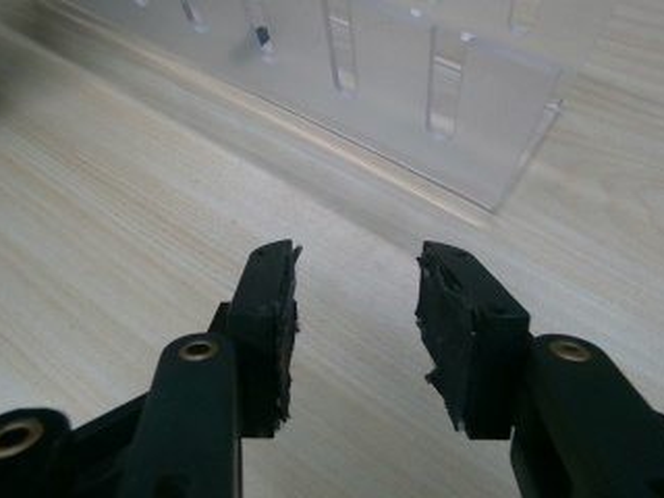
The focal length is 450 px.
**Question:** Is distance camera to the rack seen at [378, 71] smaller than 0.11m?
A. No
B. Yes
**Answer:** A.

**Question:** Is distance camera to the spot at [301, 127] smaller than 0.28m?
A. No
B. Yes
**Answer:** B.

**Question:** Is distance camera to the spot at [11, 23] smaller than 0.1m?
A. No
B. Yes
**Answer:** A.

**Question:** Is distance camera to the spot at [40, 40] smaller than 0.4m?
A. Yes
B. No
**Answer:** A.

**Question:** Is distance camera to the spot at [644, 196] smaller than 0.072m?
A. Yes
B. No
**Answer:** B.

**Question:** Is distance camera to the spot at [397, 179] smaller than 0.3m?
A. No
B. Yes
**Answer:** B.

